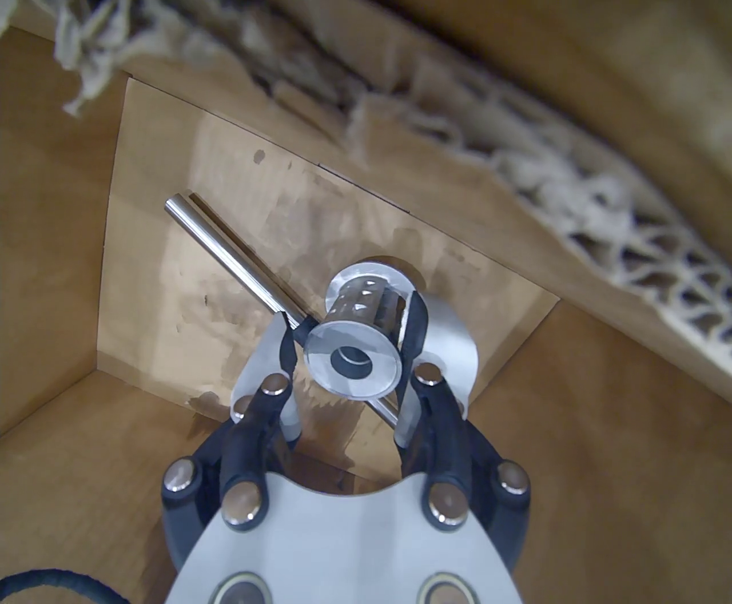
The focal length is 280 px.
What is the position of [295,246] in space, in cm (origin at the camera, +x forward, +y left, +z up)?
(17.1, 3.8, 3.5)

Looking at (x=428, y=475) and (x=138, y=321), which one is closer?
(x=428, y=475)

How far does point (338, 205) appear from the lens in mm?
160

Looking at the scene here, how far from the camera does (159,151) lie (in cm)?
15.5

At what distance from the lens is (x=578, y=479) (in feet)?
0.40

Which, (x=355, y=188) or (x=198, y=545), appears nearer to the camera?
(x=198, y=545)

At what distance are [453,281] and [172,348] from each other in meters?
0.21

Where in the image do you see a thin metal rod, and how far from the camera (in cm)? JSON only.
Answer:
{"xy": [228, 251], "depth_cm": 16.4}

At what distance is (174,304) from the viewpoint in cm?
19.5

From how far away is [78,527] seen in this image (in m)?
0.14

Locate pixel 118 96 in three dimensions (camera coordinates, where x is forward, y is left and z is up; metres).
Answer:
(0.140, 0.131, 0.116)

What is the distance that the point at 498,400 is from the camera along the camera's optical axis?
0.19 meters

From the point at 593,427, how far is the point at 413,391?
11.1cm

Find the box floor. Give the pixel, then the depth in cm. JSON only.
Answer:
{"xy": [170, 276], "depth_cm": 18.6}

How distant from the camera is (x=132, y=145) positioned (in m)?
0.15

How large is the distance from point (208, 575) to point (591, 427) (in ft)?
0.54

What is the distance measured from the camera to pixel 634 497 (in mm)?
101

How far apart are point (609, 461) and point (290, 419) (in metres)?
0.14

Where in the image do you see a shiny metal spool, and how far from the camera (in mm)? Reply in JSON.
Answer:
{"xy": [358, 336], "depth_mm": 109}

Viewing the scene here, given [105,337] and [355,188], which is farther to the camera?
[105,337]
